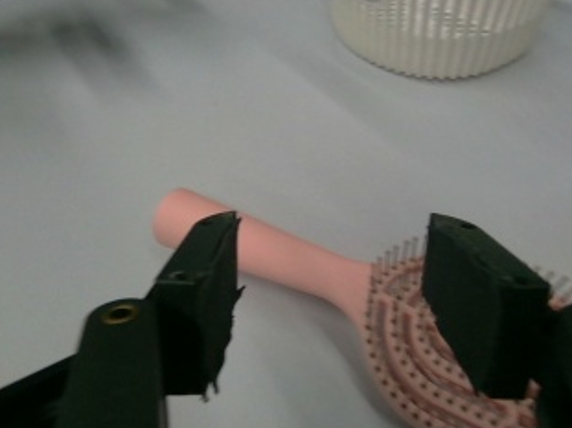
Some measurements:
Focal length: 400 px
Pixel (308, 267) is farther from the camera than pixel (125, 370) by 4.3 inches.
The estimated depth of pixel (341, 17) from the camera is 10.9 inches.
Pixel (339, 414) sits 5.9 inches from the camera.
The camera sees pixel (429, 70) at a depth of 9.9 inches.
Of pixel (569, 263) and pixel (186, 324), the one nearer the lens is pixel (186, 324).
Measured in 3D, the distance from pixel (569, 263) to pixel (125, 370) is 7.4 inches.
